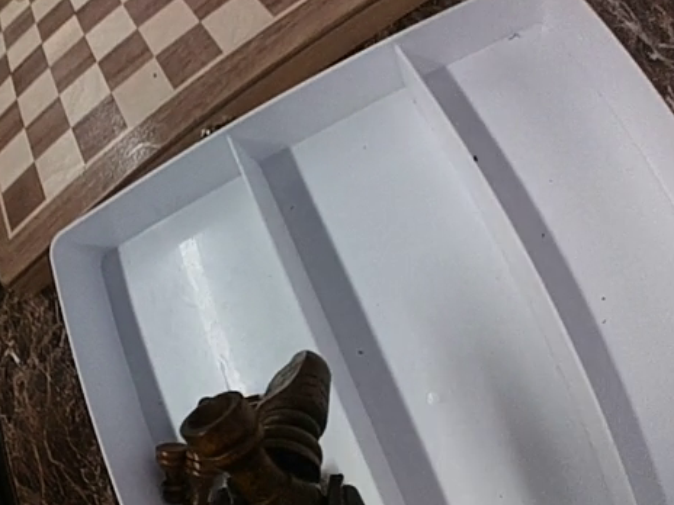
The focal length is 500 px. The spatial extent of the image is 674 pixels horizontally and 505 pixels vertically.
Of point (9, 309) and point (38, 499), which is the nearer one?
point (38, 499)

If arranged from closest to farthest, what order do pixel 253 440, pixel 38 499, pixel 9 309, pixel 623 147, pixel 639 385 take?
1. pixel 253 440
2. pixel 639 385
3. pixel 623 147
4. pixel 38 499
5. pixel 9 309

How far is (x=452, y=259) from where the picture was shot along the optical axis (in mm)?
200

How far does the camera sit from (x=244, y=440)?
80 millimetres

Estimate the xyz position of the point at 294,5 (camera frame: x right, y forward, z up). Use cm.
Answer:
(-1.9, 22.3, 12.1)

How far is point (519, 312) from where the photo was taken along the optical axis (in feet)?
0.620

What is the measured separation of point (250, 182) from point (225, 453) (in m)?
0.138

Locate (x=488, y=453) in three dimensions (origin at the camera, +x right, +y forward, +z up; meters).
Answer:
(0.061, 0.179, -0.078)

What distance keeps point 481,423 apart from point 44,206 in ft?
0.776

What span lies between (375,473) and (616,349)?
107 millimetres

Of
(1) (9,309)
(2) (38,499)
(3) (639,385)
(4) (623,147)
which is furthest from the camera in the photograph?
(1) (9,309)

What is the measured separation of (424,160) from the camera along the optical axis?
21.2cm

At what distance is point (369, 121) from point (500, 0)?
0.267 feet

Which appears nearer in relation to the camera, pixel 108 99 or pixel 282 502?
pixel 282 502

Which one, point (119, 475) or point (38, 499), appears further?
point (38, 499)

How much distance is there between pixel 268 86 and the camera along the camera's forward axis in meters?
0.226

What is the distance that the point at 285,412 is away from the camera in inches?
3.99

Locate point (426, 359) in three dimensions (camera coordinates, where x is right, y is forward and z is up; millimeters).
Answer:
(36, 193, -42)

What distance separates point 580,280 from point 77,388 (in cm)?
24.6

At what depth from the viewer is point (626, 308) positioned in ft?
0.585

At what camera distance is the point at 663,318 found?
17.4cm

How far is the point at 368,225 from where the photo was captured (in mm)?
211

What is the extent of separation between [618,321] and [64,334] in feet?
0.881
